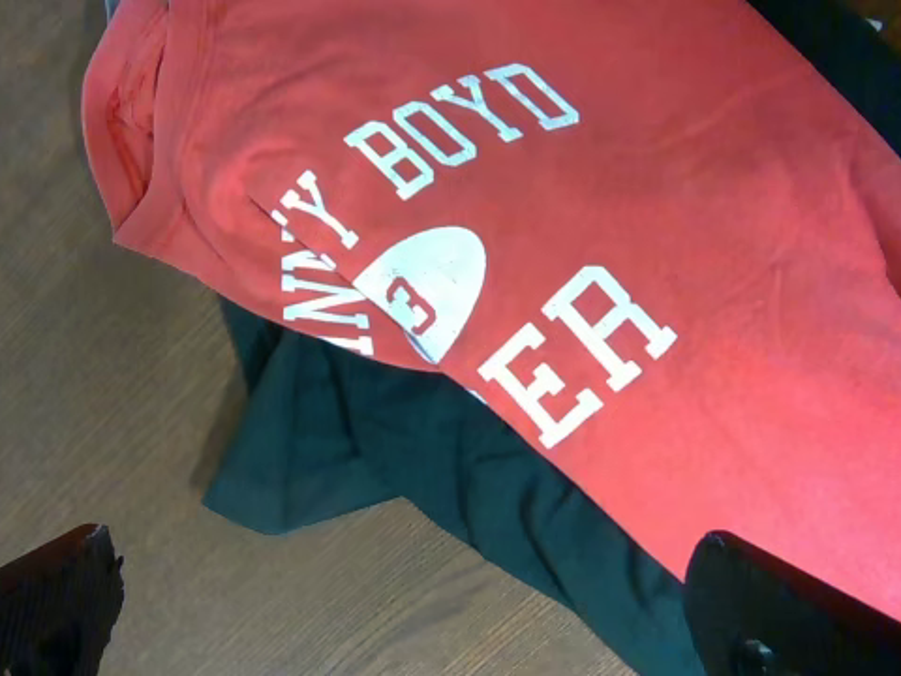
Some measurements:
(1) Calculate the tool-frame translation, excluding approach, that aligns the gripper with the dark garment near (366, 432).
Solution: left 1.9 cm, then down 10.0 cm
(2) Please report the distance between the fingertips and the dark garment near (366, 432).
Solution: 21.2 cm
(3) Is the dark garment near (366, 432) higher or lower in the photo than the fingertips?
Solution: higher
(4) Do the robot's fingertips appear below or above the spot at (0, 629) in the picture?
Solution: above
